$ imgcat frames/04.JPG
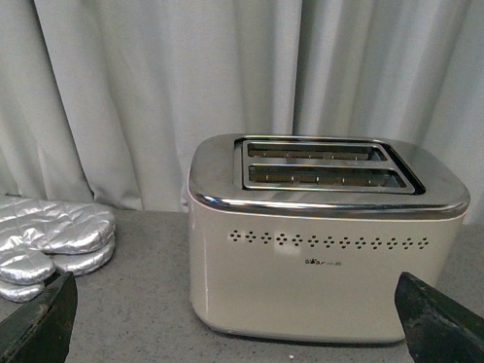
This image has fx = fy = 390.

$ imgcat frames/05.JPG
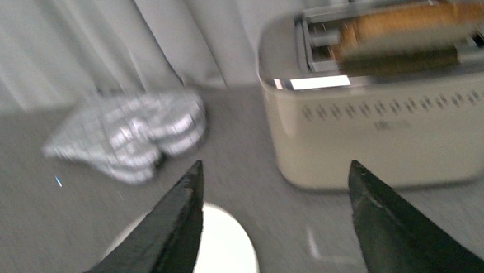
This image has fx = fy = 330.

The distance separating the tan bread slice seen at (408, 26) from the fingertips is 20.5 cm.
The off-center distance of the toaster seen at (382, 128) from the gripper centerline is 12.6 cm right.
